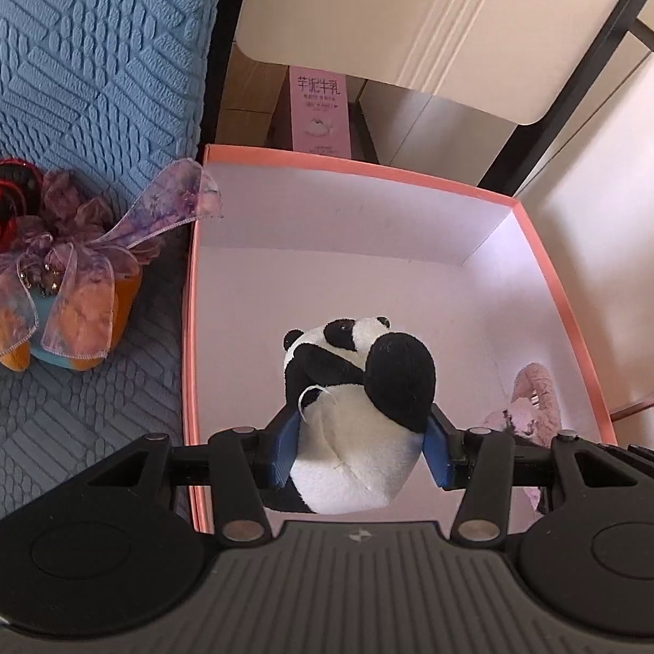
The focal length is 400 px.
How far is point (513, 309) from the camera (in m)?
0.40
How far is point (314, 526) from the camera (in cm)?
6.2
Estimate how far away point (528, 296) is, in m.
0.38
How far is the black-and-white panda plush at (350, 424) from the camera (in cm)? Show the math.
Actual size ≈ 7.4 cm
Edge pixels: (338, 513), (366, 318)
Apparent size = √((366 - 338)² + (513 - 318)²) = 197 px
Distance = focal length · actual size / apparent size = 400 · 7.4 / 197 = 15.0 cm
